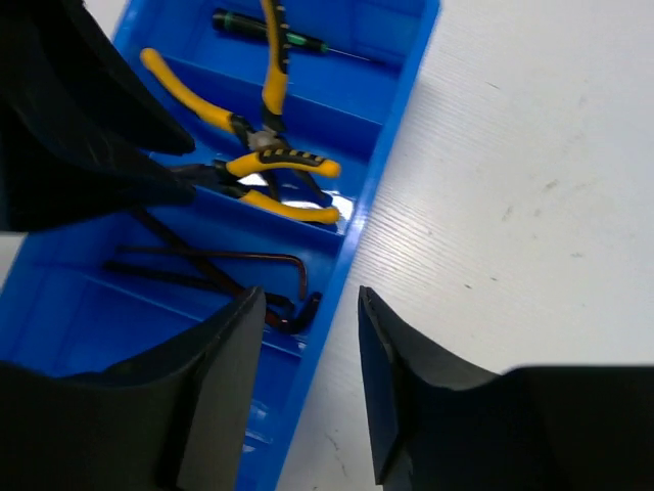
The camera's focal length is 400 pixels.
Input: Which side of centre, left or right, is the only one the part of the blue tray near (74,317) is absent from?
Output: Right
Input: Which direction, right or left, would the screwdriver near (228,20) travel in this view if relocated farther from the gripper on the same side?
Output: Left
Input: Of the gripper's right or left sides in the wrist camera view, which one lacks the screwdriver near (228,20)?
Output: Right
